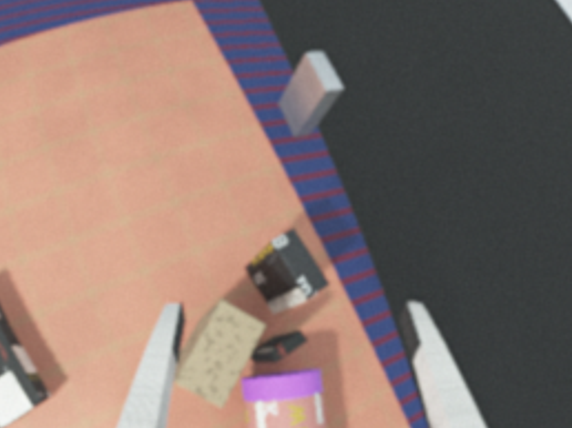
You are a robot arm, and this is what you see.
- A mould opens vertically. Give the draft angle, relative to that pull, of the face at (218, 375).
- About 90 deg.
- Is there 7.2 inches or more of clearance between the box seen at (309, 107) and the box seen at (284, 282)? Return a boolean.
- False
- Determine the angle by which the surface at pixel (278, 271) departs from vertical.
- About 1 deg.
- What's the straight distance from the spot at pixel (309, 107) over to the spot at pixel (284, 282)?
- About 6.2 inches.
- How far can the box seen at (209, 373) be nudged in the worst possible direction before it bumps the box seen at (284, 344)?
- About 0.7 inches.
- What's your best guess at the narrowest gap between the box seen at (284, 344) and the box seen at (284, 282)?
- About 0.7 inches.
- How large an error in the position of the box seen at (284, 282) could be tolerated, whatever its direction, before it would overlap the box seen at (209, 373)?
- About 1.5 inches.
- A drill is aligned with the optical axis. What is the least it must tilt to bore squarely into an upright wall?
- About 61 deg.
